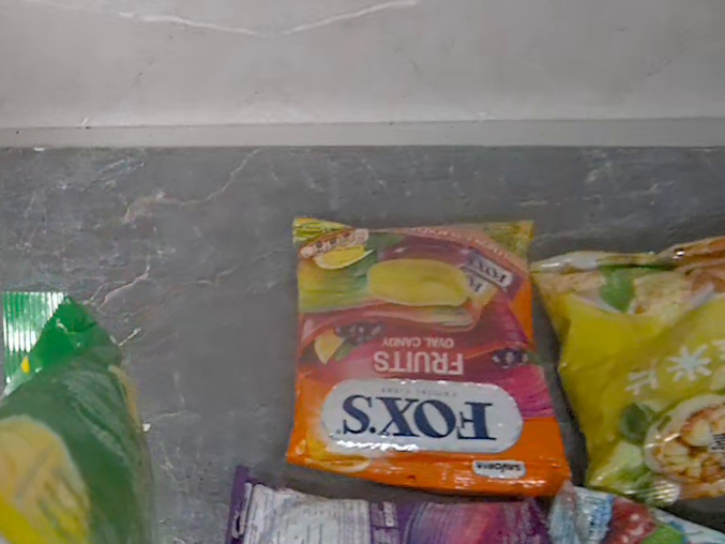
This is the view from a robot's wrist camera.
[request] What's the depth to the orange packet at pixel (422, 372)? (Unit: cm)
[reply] 43.1 cm
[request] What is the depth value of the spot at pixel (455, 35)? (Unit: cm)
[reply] 51.7 cm
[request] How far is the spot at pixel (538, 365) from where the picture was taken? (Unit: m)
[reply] 0.448 m
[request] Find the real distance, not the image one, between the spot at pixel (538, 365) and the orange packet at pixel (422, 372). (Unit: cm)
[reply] 5.9 cm
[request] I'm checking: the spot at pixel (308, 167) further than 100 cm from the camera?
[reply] no
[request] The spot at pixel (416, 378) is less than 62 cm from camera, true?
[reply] yes
